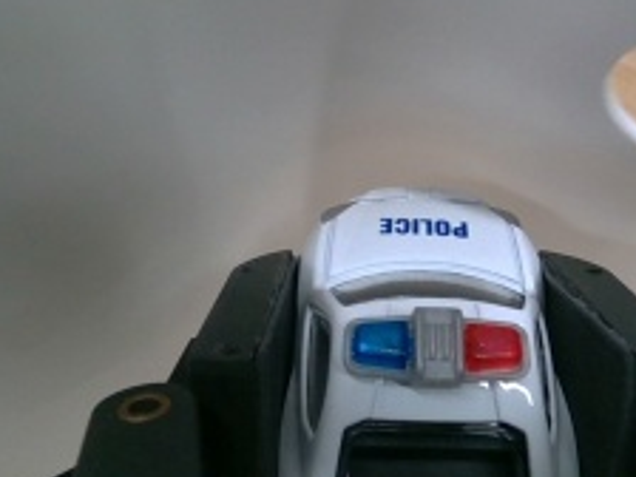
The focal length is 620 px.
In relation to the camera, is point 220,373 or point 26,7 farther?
point 26,7

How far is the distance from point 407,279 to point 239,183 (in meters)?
0.114

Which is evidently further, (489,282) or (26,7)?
(26,7)

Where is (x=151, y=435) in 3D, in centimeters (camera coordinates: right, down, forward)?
(-1.7, 2.0, 6.3)

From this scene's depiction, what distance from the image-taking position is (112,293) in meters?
0.180

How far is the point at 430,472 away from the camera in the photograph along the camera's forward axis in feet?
0.204

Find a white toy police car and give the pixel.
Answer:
[424, 396]

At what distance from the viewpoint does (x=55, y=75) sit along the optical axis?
0.662 ft

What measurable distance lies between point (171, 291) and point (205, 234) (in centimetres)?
1.9

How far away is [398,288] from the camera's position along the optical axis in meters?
0.076

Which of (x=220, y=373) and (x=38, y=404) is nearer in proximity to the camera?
(x=220, y=373)

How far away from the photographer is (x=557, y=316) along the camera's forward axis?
0.084 meters

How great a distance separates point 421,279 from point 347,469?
25mm

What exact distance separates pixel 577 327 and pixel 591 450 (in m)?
0.015

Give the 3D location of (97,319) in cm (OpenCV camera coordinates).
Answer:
(-6.2, 2.3, 17.9)

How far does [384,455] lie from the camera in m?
0.063

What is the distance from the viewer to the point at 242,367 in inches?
2.72

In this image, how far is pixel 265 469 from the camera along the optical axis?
0.238 feet
